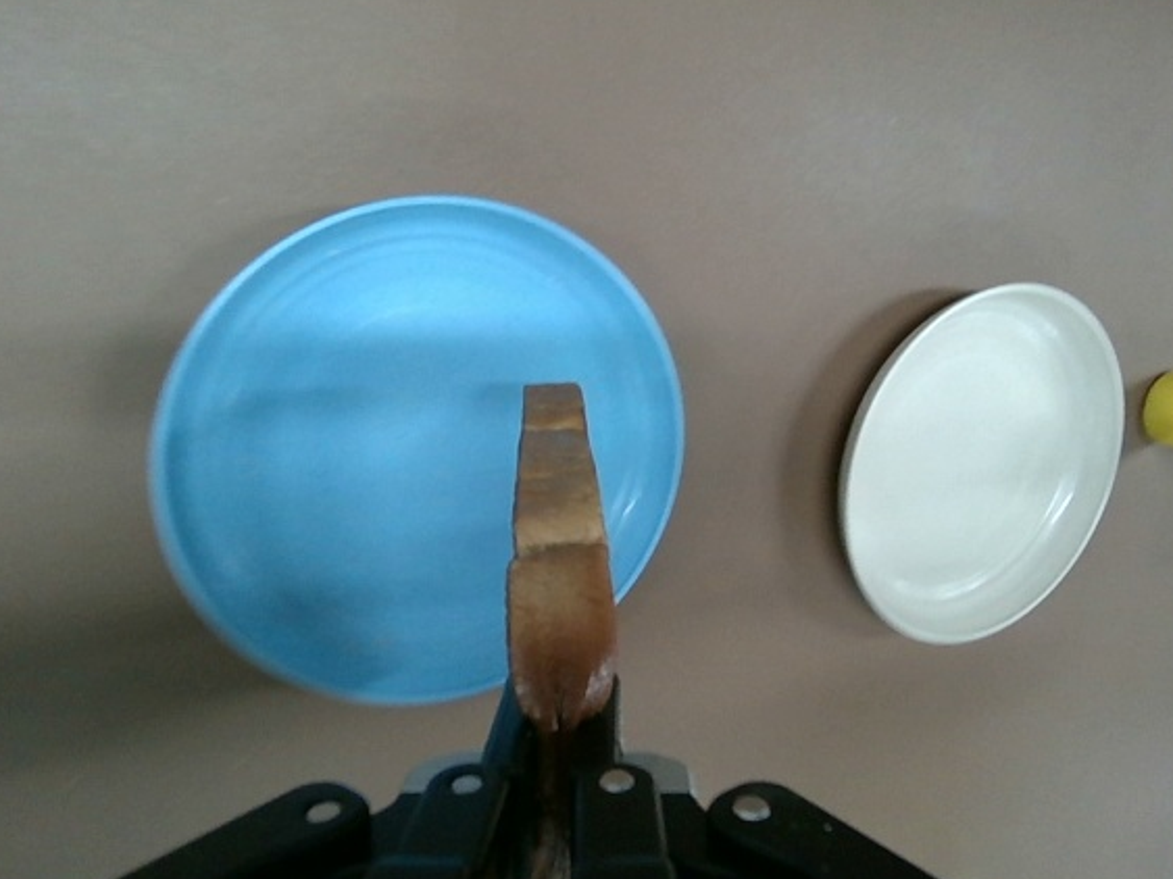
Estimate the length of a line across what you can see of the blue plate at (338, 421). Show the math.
True span ≈ 20.0 cm
Edge pixels: (194, 604), (632, 287)
Apparent span = √((632 − 194)² + (604 − 287)²) = 541 px
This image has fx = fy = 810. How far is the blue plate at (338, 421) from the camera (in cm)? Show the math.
Distance from the camera = focal length × true span / apparent span = 810 × 20.0 / 541 = 29.9 cm
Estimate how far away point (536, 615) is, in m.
0.128
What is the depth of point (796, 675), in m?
0.442
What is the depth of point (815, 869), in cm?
9.6
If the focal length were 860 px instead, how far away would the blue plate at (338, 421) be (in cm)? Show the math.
Distance from the camera = focal length × true span / apparent span = 860 × 20.0 / 541 = 31.8 cm
